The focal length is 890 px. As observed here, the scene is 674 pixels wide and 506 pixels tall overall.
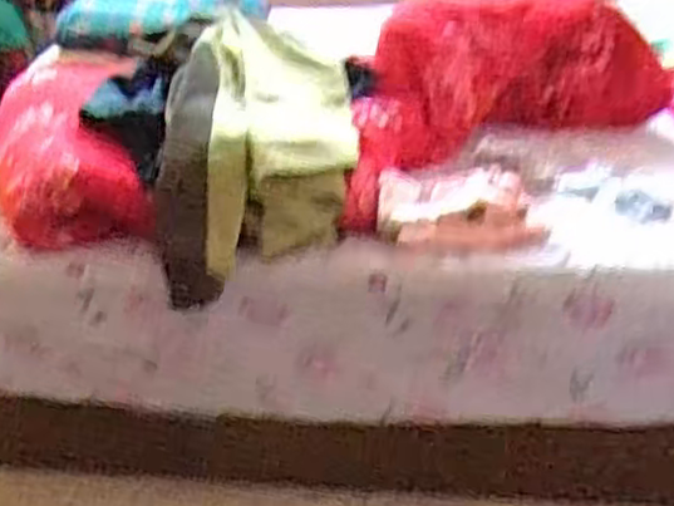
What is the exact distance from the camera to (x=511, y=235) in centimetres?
151.4

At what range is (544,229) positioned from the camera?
152.6 cm

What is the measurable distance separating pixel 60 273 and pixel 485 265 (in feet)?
2.42

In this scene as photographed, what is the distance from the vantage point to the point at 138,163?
1573 mm

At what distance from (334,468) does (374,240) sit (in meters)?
0.47

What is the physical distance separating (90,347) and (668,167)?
110.4 cm

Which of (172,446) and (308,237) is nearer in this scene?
(308,237)

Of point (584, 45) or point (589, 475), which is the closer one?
point (589, 475)

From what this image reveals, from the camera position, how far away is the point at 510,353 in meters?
1.51

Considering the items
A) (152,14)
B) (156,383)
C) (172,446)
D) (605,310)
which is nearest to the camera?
(605,310)

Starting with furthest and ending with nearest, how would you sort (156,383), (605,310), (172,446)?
(172,446) → (156,383) → (605,310)

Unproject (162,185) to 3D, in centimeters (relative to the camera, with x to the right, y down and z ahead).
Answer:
(-30.6, -11.9, 155.1)

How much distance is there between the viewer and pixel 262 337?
1.53 m

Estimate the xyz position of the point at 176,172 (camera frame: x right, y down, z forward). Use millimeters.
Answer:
(-283, -142, 1562)

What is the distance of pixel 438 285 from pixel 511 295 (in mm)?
118

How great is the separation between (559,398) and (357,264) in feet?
1.31

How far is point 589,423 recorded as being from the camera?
4.972 ft

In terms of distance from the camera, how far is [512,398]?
1.52m

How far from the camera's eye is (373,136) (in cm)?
170.1

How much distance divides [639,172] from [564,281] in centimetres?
33.9

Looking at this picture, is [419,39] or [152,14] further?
[152,14]

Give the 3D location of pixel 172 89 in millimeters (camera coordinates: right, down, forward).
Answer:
(-319, -317, 1723)

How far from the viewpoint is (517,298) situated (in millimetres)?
1488
